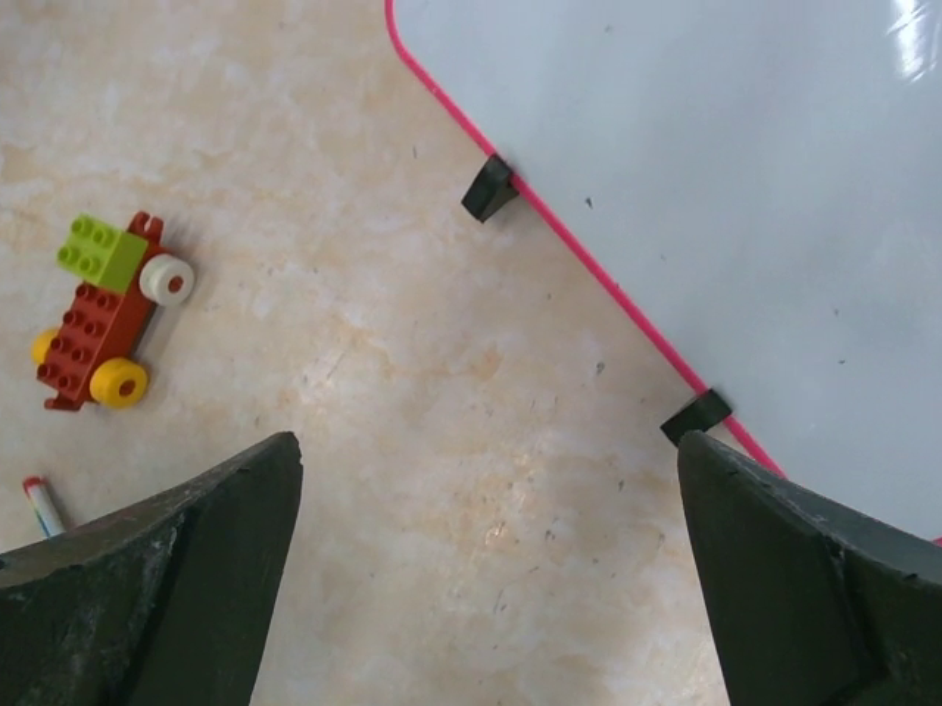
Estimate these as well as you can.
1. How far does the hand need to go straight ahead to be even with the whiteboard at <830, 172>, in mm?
93 mm.
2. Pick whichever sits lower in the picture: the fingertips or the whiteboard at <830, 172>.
The fingertips.
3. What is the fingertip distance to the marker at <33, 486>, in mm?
358 mm.
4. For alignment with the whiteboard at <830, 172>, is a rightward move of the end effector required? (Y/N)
Y.
